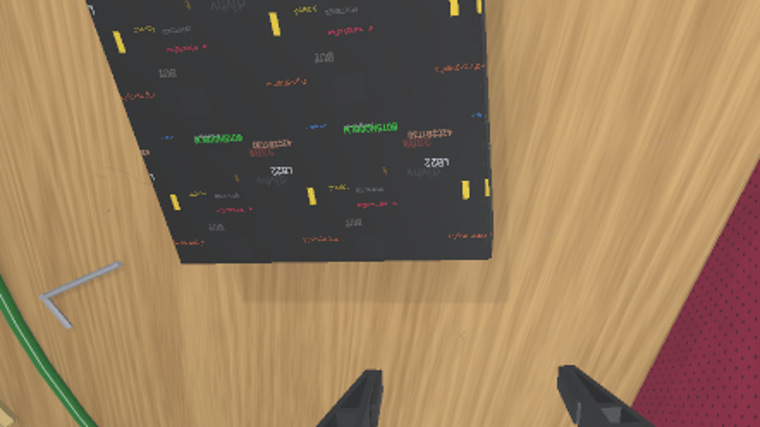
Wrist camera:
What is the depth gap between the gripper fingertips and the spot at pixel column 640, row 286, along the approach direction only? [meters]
0.059
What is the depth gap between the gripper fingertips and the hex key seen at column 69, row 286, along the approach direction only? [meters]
0.100
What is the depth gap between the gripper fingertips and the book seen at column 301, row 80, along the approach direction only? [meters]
0.042
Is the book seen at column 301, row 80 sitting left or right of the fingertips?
left
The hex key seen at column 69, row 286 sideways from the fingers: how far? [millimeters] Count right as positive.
-184
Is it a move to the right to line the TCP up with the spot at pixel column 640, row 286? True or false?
True.
